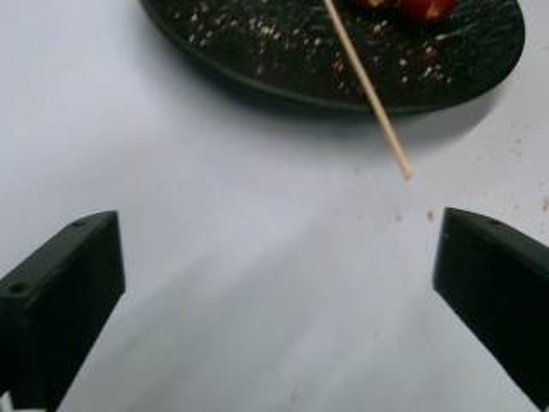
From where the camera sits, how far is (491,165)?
180 millimetres

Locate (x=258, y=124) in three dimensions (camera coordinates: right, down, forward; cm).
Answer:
(-0.8, -3.7, 17.0)

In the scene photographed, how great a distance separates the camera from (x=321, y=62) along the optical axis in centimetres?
18.3

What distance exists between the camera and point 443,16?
20.8cm

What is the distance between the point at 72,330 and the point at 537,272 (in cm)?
8.6

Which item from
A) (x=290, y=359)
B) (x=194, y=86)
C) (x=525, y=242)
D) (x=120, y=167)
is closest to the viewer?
(x=525, y=242)

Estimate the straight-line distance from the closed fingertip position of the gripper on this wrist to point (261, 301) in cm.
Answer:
3.0

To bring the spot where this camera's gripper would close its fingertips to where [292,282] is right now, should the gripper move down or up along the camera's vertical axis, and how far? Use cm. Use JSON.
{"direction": "down", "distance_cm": 2.0}

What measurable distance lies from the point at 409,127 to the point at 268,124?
68 mm

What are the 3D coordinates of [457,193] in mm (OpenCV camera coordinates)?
(79, -6, 169)

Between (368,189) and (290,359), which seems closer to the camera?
(290,359)

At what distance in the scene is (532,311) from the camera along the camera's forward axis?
73 mm

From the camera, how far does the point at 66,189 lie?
138mm

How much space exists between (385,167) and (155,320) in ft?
0.38

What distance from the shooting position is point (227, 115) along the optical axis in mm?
170

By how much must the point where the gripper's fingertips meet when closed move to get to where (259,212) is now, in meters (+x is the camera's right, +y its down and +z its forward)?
(-0.005, -0.005, 0.033)

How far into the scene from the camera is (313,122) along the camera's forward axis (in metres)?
0.18

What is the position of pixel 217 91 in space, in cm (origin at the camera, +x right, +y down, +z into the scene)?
(-2.8, -5.5, 17.7)

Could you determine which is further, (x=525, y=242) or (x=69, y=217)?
(x=69, y=217)

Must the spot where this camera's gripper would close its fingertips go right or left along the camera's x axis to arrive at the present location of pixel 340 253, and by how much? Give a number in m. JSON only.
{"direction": "right", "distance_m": 0.026}

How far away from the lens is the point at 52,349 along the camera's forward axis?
6.1 cm

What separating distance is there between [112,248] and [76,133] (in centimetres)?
9.2

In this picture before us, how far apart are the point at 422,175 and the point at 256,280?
0.09 m

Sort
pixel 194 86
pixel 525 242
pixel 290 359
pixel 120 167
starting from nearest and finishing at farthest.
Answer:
pixel 525 242 < pixel 290 359 < pixel 120 167 < pixel 194 86

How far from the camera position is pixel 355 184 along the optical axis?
0.16 m

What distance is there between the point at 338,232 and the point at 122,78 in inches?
4.88
